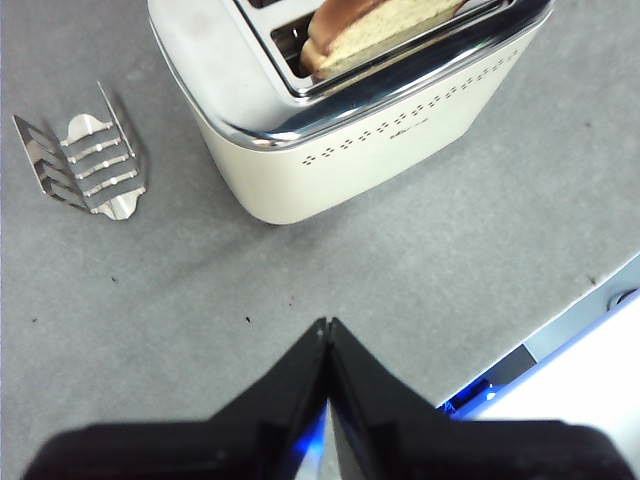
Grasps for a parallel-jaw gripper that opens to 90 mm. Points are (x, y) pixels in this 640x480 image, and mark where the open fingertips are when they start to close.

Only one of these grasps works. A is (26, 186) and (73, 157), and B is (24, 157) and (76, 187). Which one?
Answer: A

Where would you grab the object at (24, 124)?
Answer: [[31, 122], [64, 209]]

